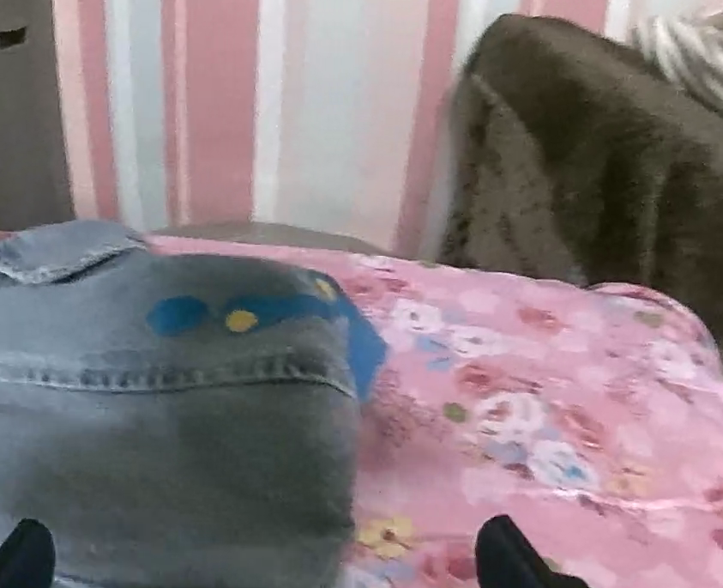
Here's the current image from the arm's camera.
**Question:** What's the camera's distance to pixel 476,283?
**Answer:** Around 36.7 cm.

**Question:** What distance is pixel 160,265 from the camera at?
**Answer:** 22.1 cm from the camera.

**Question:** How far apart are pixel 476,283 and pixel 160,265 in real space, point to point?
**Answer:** Roughly 22.4 cm in a straight line.

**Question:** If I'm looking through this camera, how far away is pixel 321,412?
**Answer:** That's 18.2 cm.

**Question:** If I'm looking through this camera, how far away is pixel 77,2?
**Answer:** I'd say 63.9 cm.

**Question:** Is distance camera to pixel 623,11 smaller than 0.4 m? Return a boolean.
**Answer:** False

